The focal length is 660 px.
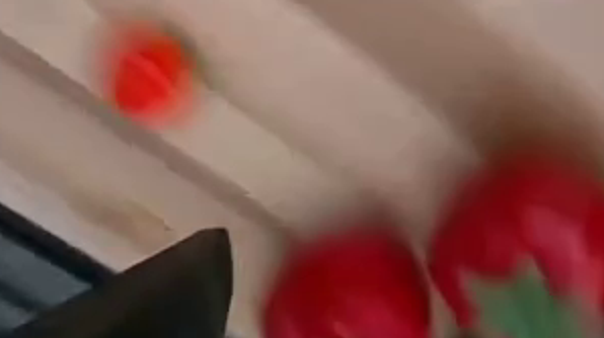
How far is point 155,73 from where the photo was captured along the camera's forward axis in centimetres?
24.4

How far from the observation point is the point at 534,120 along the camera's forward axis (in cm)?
23.6

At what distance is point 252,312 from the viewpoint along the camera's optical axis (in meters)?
0.342

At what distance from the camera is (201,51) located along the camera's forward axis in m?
0.255

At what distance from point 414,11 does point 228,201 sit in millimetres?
124

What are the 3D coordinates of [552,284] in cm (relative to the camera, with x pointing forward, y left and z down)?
(19.9, -7.8, 3.6)

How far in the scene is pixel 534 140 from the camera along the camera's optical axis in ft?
0.791

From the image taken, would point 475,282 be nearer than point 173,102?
Yes

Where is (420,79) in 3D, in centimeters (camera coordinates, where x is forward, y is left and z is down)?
(23.9, -4.4, -3.3)

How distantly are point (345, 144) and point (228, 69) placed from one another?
5.4 cm

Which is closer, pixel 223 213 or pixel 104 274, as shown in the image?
pixel 223 213

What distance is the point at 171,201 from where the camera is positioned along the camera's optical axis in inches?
12.13

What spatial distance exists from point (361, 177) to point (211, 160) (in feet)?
0.210

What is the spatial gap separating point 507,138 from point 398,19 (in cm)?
6.3

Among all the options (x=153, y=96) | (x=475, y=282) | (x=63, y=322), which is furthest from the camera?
(x=153, y=96)

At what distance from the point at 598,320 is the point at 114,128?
20.5 cm

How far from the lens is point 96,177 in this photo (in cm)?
31.0

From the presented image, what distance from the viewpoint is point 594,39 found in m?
0.211

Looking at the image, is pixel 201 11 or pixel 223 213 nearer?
pixel 201 11

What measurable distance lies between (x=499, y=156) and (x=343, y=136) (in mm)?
62

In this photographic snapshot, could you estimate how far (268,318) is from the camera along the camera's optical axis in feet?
0.894

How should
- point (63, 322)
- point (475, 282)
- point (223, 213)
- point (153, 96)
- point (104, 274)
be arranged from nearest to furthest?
point (63, 322) < point (475, 282) < point (153, 96) < point (223, 213) < point (104, 274)

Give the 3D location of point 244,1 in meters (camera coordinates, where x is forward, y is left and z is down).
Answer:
(0.237, 0.020, -0.059)
